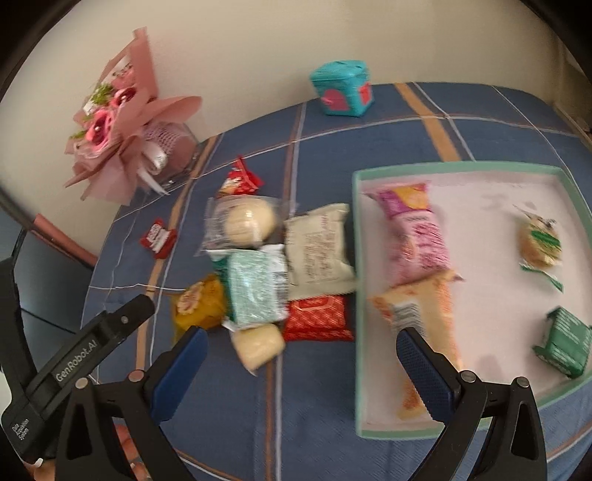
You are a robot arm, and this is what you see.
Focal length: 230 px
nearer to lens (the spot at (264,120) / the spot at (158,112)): spot at (158,112)
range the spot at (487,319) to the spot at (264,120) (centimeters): 49.2
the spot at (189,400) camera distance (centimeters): 19.8
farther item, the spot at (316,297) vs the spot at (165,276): spot at (165,276)
